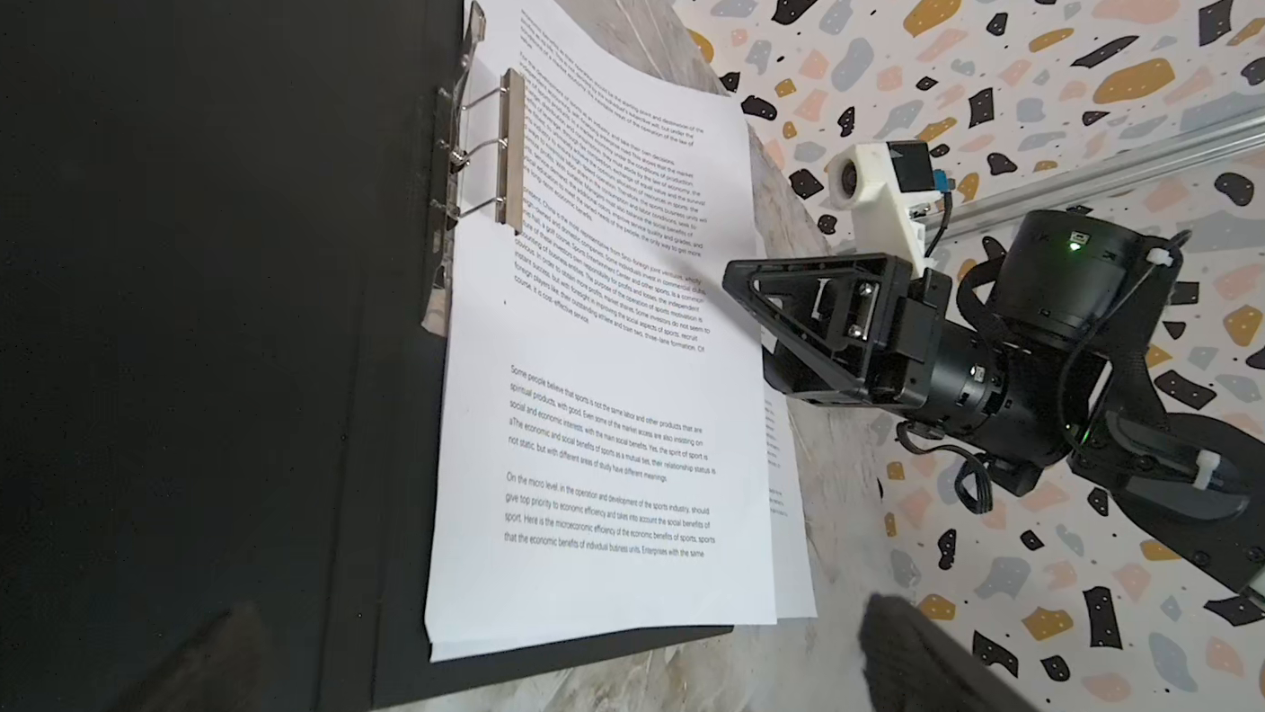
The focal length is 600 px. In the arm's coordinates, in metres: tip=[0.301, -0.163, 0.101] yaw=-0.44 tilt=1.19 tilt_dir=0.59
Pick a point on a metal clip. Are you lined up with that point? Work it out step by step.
Metal clip: at (508, 151)
Where the gripper would land if it went straight down: (274, 637)
Error right in the image ≈ 0.053 m
Error up in the image ≈ 0.155 m
Image right, in the arm's axes = (cos(yaw), sin(yaw)) = (cos(-0.44), sin(-0.44)) = (0.905, -0.426)
Image up, in the arm's axes = (-sin(yaw), cos(yaw)) = (0.426, 0.905)
Move = error right · image right + error up · image up = 0.053 · (0.905, -0.426) + 0.155 · (0.426, 0.905) = (0.114, 0.118) m
Target = tip + move = (0.301, -0.163) + (0.114, 0.118) = (0.415, -0.045) m
Length of the move = √(0.114² + 0.118²) = 0.164 m
Lined up (within 0.02 m)? 0.164 ≥ 0.02, so no
